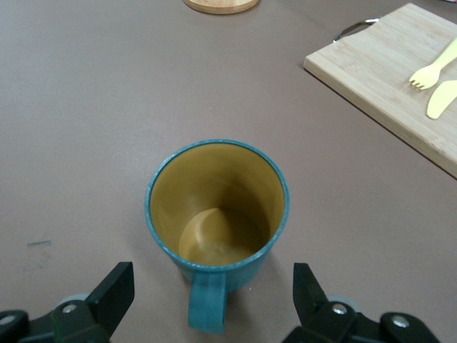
Would the cup need a longer hook than the handle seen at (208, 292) to pull it in to the camera? yes
In a depth visualization where nearer surfaces are drawn brighter, which would appear darker, the handle or the cup? the cup
Is a small leftward camera yaw a good way to centre the cutting board seen at (368, 66)? no
